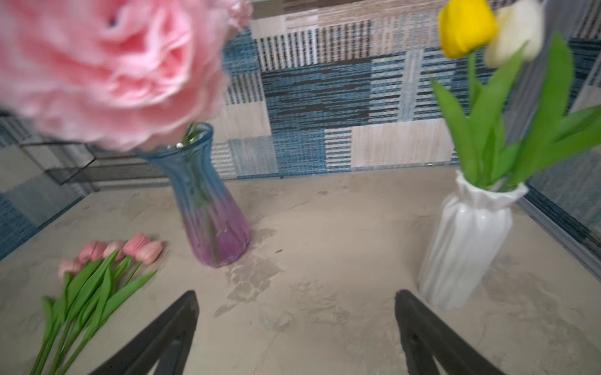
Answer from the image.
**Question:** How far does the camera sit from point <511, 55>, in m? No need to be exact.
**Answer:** Approximately 0.16 m

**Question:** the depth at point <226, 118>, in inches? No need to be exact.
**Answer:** Approximately 22 in

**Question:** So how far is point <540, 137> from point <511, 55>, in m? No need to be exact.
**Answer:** Approximately 0.06 m

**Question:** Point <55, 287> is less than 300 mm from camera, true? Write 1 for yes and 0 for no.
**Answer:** 0

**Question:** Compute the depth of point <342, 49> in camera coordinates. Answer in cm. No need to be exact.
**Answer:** Approximately 45 cm

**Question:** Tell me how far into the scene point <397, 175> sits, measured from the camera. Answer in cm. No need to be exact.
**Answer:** Approximately 54 cm

